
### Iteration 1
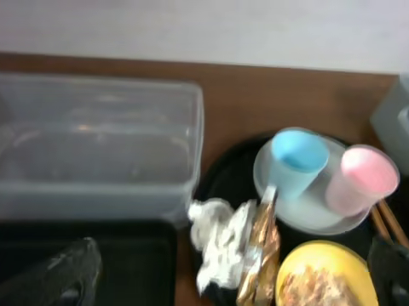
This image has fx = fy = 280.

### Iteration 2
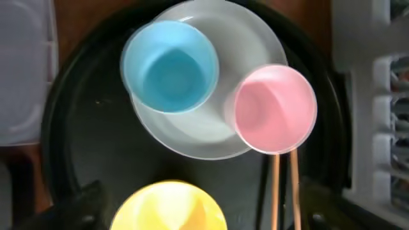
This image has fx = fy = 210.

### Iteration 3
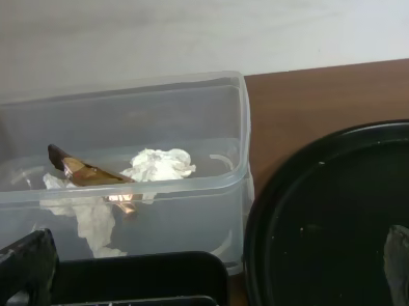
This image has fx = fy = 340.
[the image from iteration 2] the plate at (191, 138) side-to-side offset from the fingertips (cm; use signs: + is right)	-1.6
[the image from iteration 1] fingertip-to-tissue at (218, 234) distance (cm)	24.2
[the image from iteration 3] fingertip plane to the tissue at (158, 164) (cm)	23.6
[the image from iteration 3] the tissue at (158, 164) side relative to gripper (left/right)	left
